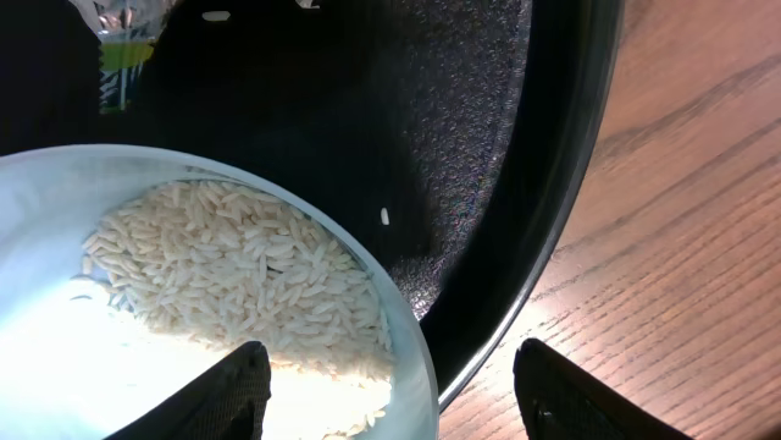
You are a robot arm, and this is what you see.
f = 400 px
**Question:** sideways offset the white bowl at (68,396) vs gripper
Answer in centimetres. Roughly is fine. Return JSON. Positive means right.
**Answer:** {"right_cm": -9}

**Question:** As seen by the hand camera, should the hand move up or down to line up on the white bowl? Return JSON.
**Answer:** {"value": "down"}

